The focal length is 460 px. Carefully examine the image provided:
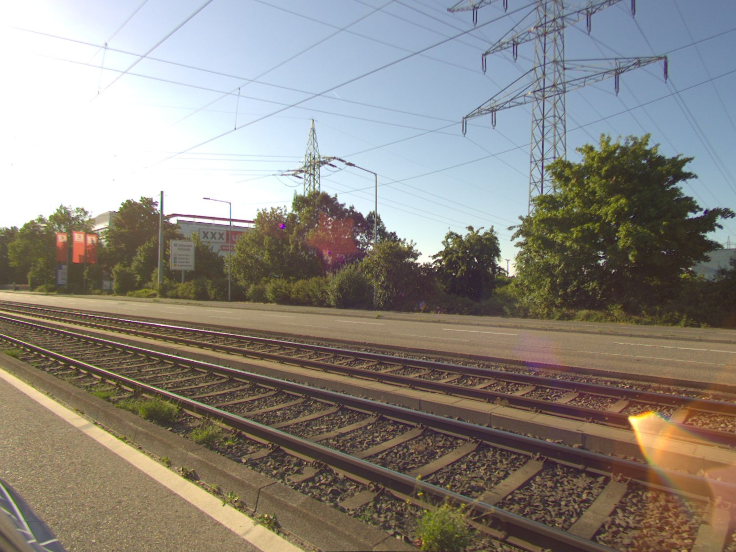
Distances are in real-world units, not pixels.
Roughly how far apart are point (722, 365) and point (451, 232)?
2741 centimetres

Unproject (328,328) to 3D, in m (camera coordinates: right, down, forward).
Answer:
(-1.50, 1.93, 17.56)

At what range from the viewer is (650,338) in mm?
15621

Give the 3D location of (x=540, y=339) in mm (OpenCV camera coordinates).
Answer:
(5503, 1949, 14525)

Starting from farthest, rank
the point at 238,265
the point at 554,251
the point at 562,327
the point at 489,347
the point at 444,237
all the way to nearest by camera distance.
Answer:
the point at 238,265 → the point at 444,237 → the point at 554,251 → the point at 562,327 → the point at 489,347

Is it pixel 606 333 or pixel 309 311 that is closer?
pixel 606 333

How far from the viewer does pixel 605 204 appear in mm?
18317

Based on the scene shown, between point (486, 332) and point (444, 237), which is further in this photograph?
point (444, 237)

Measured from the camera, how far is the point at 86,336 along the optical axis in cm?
1445

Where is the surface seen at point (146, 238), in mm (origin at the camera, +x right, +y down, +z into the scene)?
(-31937, -5241, 66541)

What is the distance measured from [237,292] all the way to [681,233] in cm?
3377

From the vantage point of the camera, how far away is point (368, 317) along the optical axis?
2441cm

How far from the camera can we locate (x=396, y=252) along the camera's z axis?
2760cm

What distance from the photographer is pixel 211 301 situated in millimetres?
42344

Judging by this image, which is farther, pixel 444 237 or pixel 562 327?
pixel 444 237

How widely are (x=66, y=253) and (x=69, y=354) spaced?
7632cm

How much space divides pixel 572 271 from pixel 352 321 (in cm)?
1058

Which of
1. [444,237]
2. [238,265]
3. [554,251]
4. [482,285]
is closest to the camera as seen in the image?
[554,251]

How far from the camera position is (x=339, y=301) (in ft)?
99.1

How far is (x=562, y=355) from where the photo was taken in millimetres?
10189

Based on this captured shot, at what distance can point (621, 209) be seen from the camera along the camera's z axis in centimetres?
1750

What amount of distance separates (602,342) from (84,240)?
243 feet

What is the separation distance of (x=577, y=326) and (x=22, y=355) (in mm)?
17928
